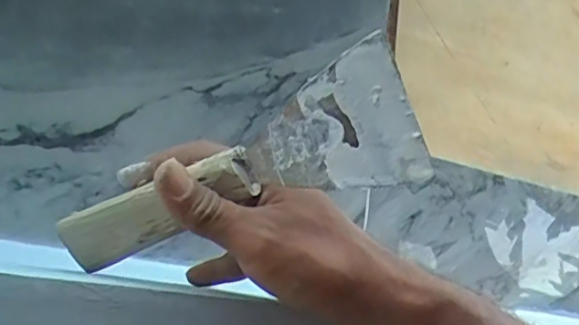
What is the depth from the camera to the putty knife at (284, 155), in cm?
30.3
